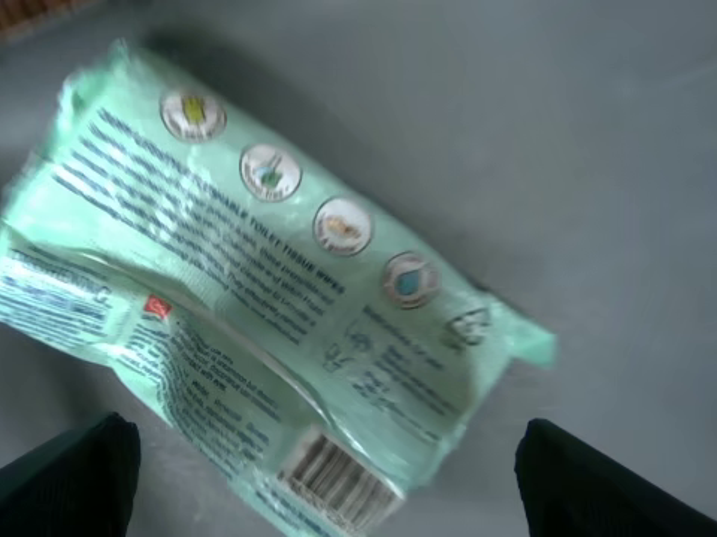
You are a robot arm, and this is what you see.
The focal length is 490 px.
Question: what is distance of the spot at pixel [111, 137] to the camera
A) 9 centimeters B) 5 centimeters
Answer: A

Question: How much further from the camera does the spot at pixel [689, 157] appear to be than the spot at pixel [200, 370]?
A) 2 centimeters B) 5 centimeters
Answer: A

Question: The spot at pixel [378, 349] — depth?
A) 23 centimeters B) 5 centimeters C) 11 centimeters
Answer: C

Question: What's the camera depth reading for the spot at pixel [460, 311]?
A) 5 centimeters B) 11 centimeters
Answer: B

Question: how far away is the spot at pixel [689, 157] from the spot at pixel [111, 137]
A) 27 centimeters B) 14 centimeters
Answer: B

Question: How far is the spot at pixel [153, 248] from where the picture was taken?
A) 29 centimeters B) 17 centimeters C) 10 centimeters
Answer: C

